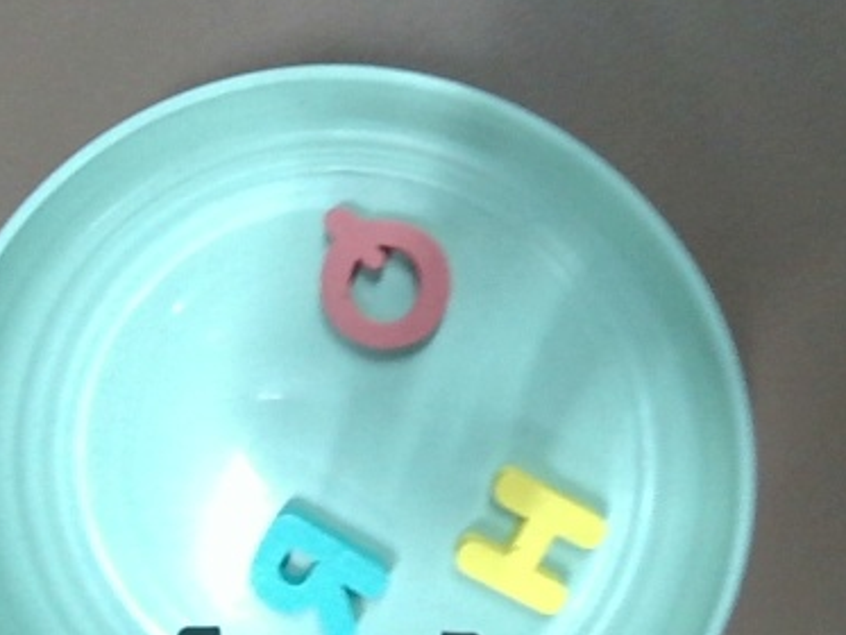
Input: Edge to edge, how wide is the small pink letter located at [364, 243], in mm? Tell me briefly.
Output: The breadth of the small pink letter located at [364, 243] is about 32 mm.
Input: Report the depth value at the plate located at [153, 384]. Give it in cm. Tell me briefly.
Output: The distance from the camera to the plate located at [153, 384] is 23.0 cm.
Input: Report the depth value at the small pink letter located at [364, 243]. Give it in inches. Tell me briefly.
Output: Along the camera's viewing axis, the small pink letter located at [364, 243] is 8.6 in out.
